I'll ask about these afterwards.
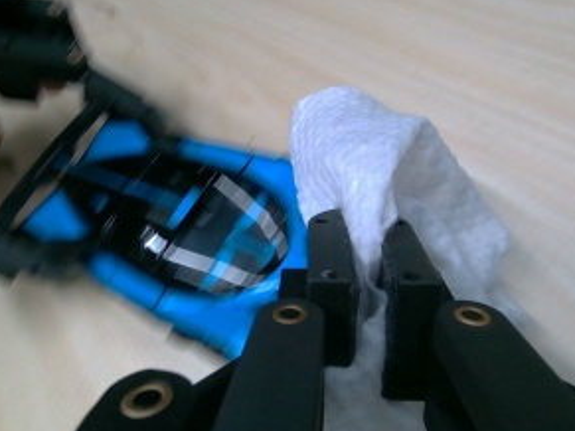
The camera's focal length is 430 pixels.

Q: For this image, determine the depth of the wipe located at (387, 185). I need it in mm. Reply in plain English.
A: Estimated at 91 mm.
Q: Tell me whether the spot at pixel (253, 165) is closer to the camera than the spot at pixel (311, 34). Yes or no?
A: Yes
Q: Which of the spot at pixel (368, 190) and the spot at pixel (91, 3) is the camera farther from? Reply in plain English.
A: The spot at pixel (91, 3) is farther.
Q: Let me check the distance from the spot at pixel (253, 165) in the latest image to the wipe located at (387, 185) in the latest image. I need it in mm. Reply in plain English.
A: Around 59 mm.
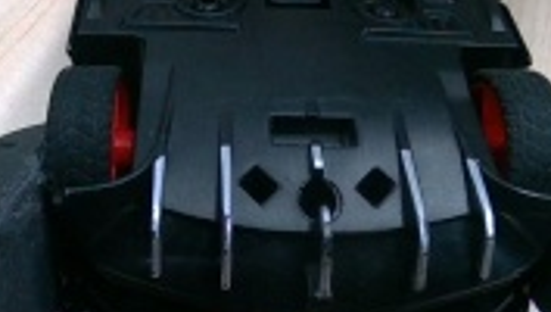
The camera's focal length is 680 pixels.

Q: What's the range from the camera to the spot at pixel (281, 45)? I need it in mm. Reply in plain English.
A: The depth is 86 mm.
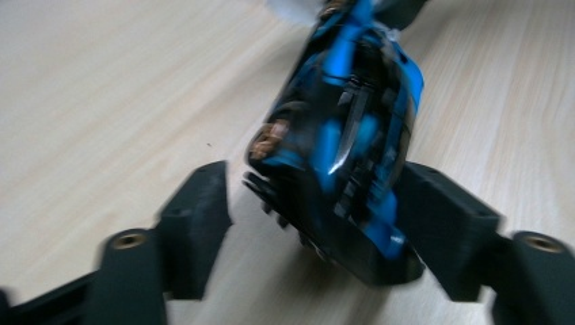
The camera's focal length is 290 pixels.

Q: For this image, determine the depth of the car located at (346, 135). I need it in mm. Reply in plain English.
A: About 84 mm.
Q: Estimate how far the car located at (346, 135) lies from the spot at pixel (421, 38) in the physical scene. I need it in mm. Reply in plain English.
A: About 172 mm apart.
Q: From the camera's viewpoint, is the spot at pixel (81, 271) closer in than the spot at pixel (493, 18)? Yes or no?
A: Yes
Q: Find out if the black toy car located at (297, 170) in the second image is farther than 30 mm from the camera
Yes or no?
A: Yes
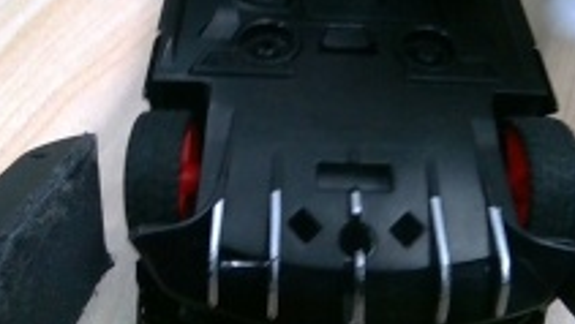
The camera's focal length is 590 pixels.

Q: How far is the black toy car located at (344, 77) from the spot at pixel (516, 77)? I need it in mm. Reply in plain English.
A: Looks like 26 mm.
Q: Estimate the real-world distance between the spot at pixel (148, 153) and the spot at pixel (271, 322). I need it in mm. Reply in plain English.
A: My estimate is 27 mm.
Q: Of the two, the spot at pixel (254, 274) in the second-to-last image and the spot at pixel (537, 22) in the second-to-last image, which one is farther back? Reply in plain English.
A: That's the spot at pixel (537, 22) in the second-to-last image.
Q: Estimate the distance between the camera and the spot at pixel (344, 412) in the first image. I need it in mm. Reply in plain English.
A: Its depth is about 79 mm.
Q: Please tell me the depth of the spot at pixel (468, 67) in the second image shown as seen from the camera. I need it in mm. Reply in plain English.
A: Somewhere near 89 mm.
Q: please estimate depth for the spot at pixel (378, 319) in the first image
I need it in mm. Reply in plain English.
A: I'd estimate 82 mm.
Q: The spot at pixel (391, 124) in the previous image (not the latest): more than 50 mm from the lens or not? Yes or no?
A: Yes
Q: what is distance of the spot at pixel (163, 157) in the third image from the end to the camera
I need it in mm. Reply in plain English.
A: I'd say 74 mm.
